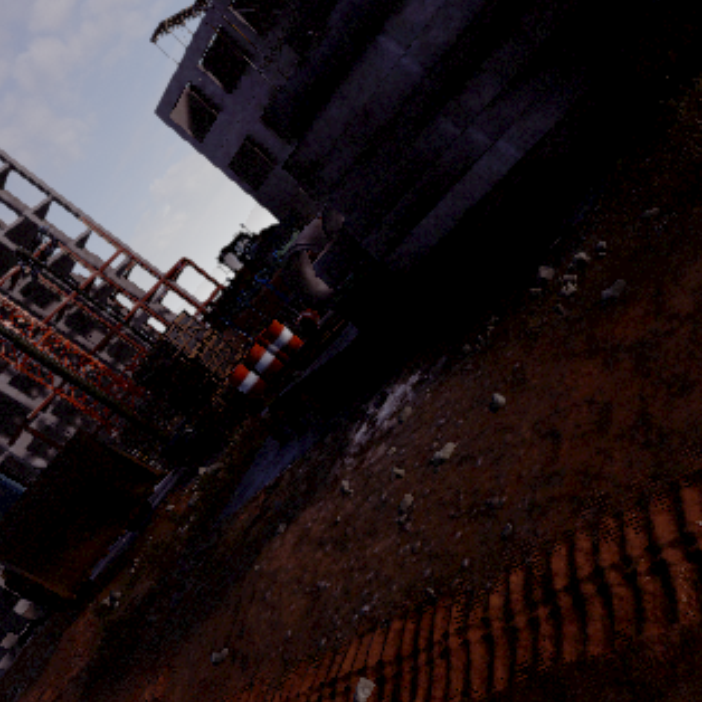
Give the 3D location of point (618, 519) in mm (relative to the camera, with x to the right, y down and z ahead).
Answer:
(1253, 789, 3124)

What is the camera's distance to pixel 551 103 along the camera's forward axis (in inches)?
293

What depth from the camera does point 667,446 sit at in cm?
319

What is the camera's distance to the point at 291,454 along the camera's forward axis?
10648mm

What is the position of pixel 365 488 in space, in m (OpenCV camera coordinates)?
(0.15, 1.25, 6.37)

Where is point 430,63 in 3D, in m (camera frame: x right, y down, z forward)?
(0.88, -2.82, 7.75)

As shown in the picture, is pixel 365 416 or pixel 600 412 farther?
pixel 365 416

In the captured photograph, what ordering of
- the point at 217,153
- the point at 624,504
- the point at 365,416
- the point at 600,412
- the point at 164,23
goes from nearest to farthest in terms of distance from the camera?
the point at 624,504 → the point at 600,412 → the point at 365,416 → the point at 217,153 → the point at 164,23

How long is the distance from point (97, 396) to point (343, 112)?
57.8ft

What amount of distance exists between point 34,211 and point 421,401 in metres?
74.0

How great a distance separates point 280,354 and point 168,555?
7.30 m

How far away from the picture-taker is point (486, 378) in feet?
19.4

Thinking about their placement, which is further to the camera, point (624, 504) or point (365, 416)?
point (365, 416)

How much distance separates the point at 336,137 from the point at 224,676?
5765 mm

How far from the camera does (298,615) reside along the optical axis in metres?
5.50

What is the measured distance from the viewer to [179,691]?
7062 millimetres

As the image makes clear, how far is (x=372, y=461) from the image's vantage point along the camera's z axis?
6.81m

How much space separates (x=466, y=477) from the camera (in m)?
4.90

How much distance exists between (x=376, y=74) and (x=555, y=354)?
4.22 metres

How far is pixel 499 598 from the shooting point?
131 inches

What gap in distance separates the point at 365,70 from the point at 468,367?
11.4 ft

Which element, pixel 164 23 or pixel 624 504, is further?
pixel 164 23

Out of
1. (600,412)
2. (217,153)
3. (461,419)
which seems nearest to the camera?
(600,412)
